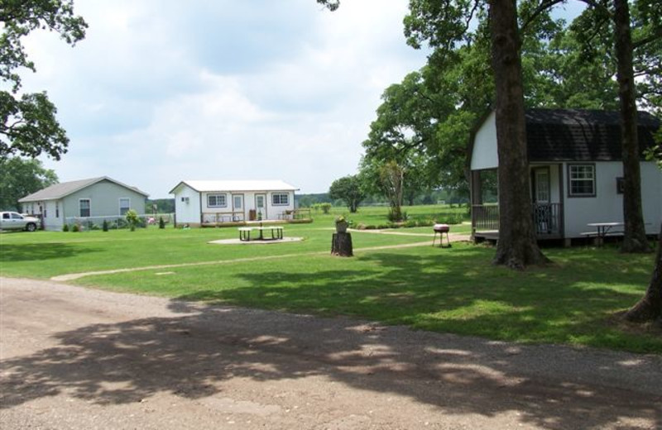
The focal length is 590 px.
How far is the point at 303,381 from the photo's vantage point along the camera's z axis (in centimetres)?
578

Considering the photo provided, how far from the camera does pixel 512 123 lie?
1445cm

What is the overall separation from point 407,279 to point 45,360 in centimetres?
757

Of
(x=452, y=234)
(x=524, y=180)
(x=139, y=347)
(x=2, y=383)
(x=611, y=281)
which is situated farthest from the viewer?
(x=452, y=234)

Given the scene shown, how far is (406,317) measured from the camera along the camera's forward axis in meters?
8.66

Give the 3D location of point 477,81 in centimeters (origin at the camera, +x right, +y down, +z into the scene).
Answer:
(515, -468, 2078)

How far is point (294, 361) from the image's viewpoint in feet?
21.5

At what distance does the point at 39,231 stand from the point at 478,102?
3840 centimetres

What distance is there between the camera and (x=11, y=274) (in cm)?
1680

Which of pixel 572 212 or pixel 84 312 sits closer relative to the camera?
pixel 84 312

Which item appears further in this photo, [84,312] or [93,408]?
[84,312]

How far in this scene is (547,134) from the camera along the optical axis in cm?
1941

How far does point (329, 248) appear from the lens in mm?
21578

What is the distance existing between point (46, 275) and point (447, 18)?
14.1 meters

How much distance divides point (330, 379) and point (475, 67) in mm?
16888

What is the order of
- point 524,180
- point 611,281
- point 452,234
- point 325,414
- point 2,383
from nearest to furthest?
point 325,414 < point 2,383 < point 611,281 < point 524,180 < point 452,234

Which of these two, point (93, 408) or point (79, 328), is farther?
point (79, 328)

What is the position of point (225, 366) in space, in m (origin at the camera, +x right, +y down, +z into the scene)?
(-1.15, 1.66, 6.48)

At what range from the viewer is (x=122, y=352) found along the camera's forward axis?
24.1 ft

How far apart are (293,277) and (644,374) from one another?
9.03 m

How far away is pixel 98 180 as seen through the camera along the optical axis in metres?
51.9

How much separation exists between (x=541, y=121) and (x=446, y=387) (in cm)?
1605

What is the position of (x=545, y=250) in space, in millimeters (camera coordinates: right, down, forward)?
(6737, 1129, 18609)
